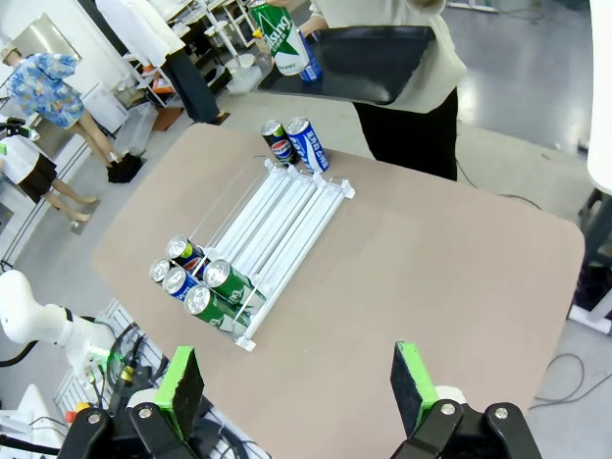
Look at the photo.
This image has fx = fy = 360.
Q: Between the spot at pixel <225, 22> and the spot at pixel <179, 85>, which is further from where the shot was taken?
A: My answer is the spot at pixel <225, 22>.
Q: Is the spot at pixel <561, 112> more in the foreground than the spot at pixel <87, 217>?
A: yes
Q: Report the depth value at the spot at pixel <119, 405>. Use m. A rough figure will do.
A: Its depth is about 0.8 m.
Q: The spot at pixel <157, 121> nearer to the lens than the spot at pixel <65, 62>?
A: no
